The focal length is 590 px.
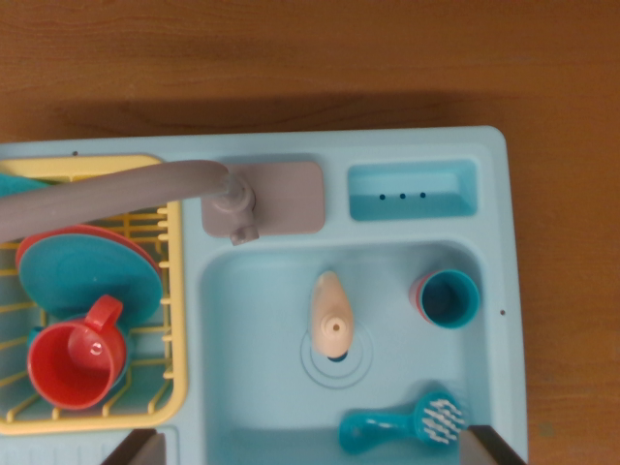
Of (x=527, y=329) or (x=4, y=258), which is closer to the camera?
(x=4, y=258)

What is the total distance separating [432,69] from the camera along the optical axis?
1.725 ft

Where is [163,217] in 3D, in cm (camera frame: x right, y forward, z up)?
(-11.4, 45.0, 1.6)

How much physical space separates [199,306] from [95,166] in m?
0.12

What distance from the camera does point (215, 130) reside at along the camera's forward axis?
0.52 metres

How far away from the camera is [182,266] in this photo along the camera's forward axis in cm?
40.7

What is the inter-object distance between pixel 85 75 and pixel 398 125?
27.4 centimetres

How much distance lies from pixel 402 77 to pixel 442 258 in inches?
6.58

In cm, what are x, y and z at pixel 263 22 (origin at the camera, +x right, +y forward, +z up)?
(-4.5, 52.2, 18.9)

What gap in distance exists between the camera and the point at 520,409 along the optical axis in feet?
1.37

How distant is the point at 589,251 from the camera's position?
1.736ft

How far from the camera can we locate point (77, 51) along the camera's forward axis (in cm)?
51.4

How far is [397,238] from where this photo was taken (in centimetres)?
41.9

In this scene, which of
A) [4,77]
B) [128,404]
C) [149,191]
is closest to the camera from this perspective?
[149,191]

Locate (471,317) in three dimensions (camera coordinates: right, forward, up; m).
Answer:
(0.109, 0.411, -0.054)

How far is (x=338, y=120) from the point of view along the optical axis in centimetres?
52.0

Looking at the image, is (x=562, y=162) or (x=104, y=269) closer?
(x=104, y=269)

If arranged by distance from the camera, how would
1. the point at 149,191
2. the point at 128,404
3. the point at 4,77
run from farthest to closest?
the point at 4,77
the point at 128,404
the point at 149,191

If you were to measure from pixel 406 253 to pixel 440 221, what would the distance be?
0.06m

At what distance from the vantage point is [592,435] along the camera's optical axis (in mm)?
525

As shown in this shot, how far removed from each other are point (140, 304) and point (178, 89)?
0.19 m

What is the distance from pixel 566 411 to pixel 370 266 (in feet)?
0.73

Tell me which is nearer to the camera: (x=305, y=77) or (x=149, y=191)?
(x=149, y=191)
